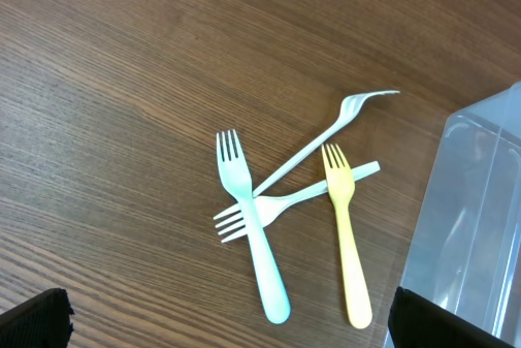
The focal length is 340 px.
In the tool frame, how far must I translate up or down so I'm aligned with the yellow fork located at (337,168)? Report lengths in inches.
1.6 inches down

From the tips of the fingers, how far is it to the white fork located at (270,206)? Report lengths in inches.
7.1 inches

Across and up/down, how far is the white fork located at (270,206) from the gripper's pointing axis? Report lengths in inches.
1.3 inches right and 2.4 inches down

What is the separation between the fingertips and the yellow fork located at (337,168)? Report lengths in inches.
8.7 inches

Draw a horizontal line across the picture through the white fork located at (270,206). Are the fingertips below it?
yes

